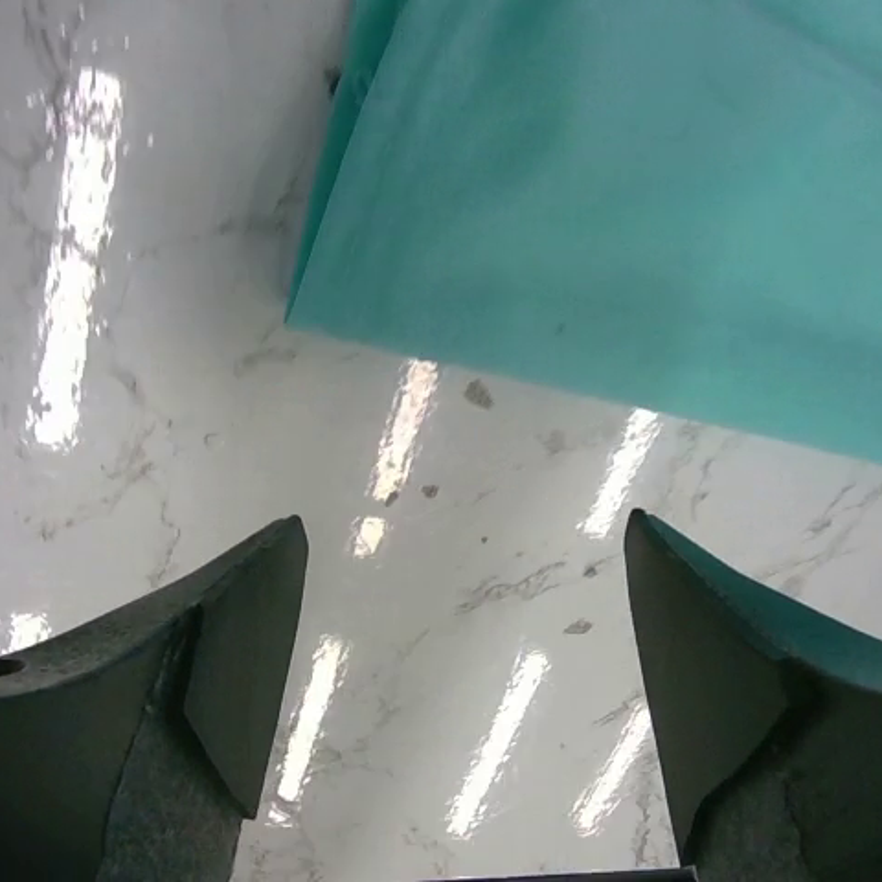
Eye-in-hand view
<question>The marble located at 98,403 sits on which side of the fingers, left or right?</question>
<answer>left</answer>
